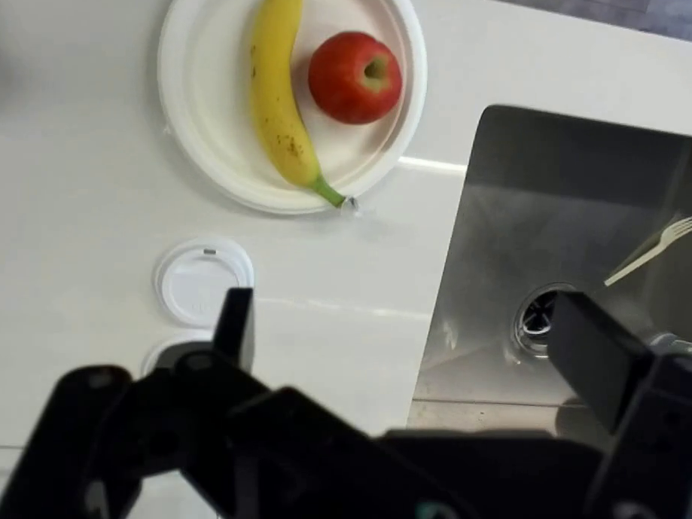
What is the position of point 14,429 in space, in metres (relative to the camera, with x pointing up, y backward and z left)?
(-0.164, -0.508, 0.319)

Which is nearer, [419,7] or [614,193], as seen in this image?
[419,7]

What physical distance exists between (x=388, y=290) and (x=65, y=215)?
1.017 ft

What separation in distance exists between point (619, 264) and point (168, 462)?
0.854m

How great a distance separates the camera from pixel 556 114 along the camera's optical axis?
1.803 feet

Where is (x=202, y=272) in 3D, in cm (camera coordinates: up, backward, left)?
(-1.2, -49.9, 13.2)

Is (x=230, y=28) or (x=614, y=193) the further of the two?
(x=614, y=193)

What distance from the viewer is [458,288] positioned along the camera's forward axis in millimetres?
796

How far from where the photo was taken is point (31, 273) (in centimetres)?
46.5

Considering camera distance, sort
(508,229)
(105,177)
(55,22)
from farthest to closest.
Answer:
(508,229) > (105,177) > (55,22)

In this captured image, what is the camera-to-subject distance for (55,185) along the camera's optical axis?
17.59 inches

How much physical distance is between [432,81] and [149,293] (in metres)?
0.321

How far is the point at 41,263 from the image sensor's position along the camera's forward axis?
1.524 ft

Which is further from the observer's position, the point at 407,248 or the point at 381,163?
the point at 407,248

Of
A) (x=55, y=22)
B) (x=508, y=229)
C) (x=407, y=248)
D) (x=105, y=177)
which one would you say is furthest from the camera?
(x=508, y=229)

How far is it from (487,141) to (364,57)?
0.348 metres

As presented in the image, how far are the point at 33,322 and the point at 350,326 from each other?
0.299 meters

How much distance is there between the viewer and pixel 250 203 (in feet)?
1.593

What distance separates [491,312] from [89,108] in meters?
0.606

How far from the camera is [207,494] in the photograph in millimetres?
108

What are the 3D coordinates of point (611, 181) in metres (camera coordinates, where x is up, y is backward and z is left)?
(0.108, -0.795, -0.362)

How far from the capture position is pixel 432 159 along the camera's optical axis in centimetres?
52.7

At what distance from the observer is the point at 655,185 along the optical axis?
0.816 metres
